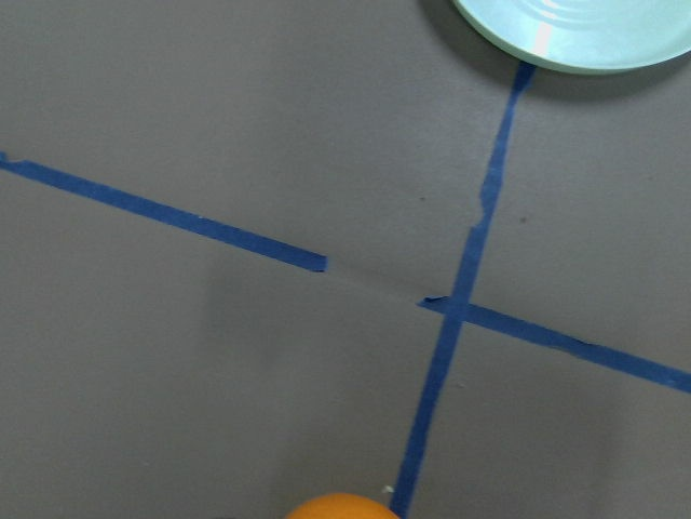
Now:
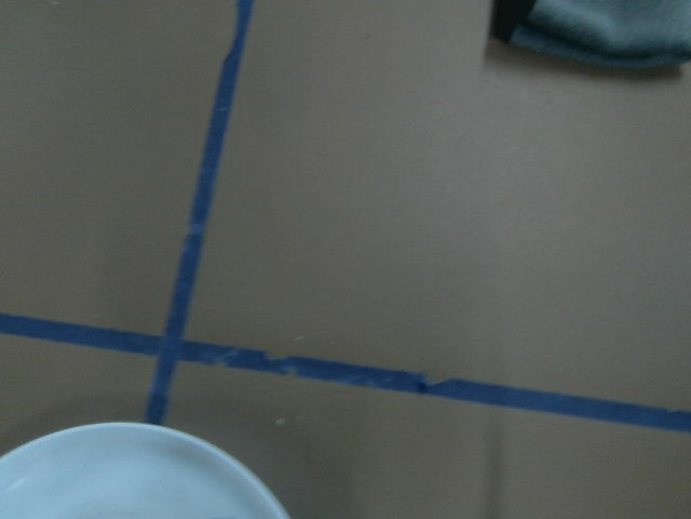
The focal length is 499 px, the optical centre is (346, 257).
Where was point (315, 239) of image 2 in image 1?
out of view
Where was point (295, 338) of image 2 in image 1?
out of view
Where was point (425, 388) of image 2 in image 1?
[4, 164]
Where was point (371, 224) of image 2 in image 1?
[5, 29]
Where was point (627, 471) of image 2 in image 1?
[143, 258]
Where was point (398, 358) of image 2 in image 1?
out of view
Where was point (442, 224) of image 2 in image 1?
[62, 37]
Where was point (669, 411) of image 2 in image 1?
[197, 217]
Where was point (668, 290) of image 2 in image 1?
[233, 119]
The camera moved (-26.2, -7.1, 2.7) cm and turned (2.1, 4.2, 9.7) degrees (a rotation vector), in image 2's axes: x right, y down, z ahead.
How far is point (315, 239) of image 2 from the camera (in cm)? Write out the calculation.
Same point in image 1: out of view, so can't triangulate
Depth by eye ≈ 26.1 cm
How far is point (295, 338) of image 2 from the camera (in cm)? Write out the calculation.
Same point in image 1: out of view, so can't triangulate
Depth by eye ≈ 25.0 cm
